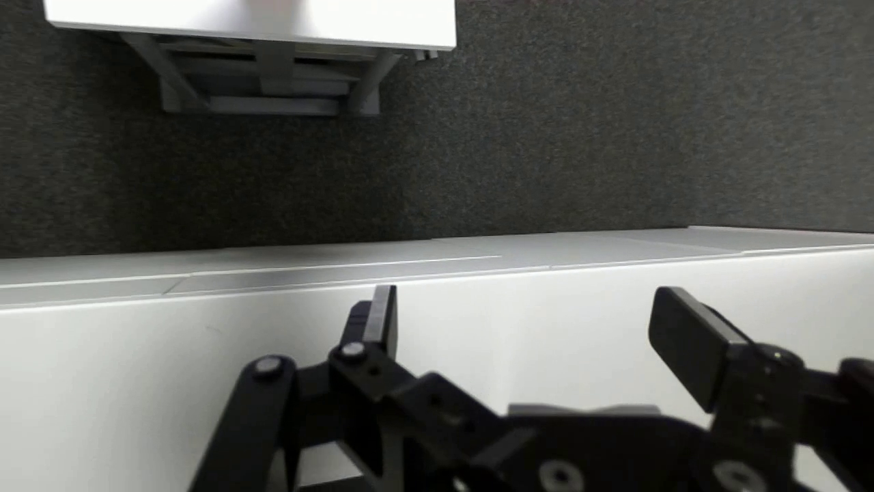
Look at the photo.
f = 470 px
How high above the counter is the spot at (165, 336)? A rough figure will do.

Its height is 0.00 m.

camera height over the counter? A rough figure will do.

The camera is at 0.64 m.

